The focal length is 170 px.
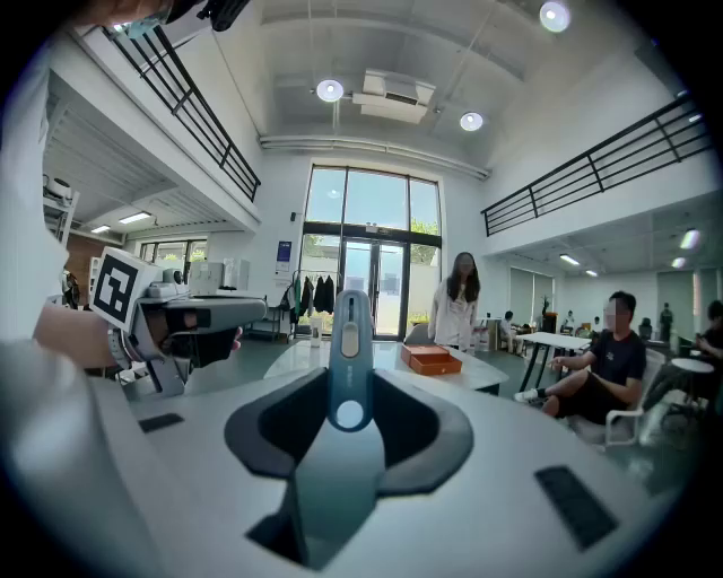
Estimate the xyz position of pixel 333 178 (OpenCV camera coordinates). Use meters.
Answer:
(-0.480, -2.736, 3.780)

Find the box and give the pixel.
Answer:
(429, 360)

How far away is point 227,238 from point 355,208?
3.06m

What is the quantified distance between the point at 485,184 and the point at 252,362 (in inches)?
254.88

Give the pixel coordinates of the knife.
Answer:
(343, 362)

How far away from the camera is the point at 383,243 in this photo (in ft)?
12.76

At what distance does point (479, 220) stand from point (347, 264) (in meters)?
3.67

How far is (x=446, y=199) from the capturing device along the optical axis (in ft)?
12.04

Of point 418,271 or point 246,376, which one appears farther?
point 418,271

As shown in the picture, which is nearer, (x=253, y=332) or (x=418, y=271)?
(x=253, y=332)

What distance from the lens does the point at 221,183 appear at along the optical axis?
1.92m

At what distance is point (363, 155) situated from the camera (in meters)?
3.55

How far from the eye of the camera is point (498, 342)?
3.38 meters

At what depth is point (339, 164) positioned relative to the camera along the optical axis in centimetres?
372.7

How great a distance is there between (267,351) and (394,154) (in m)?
5.00

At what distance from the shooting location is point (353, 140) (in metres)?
3.12

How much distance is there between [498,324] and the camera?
3489mm

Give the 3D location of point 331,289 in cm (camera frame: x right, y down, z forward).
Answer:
(-42.6, 0.5, 332.1)

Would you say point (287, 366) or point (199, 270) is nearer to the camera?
point (287, 366)
